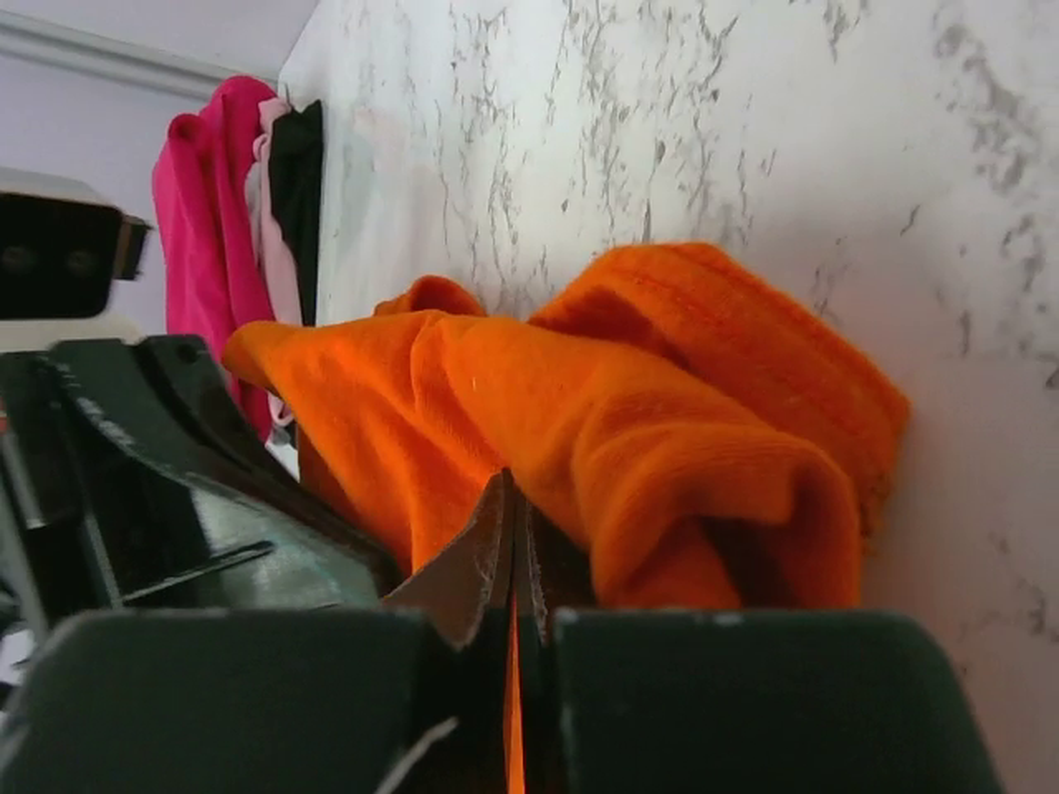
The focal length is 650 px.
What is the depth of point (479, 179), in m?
0.215
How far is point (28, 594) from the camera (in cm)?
17.6
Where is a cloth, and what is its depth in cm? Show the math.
Location: (295, 157)
Endpoints: (272, 211), (319, 213)
Size in the image = √((319 − 272)² + (213 − 211)²) = 47 px
Real size ≈ 2.9 cm
Depth = focal length × real size / size in the image = 650 × 2.9 / 47 = 40.1 cm
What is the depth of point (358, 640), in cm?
3.3
